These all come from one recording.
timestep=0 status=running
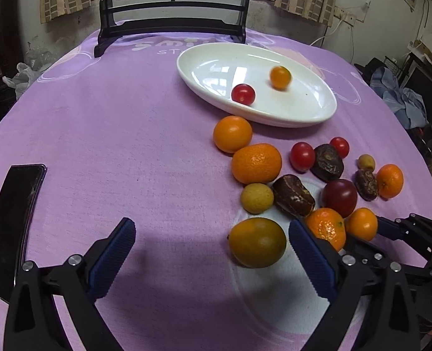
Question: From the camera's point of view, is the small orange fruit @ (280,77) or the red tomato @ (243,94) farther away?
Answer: The small orange fruit

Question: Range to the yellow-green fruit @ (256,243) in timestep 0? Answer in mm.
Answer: Roughly 117 mm

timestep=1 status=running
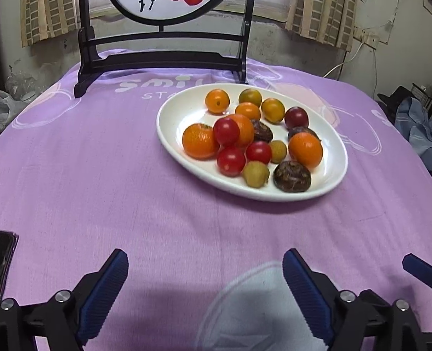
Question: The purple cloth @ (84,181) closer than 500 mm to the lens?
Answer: Yes

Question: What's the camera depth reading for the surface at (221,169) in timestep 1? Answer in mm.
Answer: Roughly 229 mm

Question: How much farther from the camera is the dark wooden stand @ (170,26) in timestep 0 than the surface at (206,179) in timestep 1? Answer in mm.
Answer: 157 mm

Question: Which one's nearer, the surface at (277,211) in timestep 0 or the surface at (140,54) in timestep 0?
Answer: The surface at (277,211) in timestep 0

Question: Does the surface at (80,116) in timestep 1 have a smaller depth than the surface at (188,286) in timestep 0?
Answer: No

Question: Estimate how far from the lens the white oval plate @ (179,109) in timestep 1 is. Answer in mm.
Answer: Roughly 304 mm

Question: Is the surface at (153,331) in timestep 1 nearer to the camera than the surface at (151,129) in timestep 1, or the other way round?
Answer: The surface at (153,331) in timestep 1

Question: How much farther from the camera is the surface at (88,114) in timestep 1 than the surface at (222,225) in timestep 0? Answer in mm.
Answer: 160 mm

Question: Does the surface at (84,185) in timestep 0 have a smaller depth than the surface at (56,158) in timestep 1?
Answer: Yes

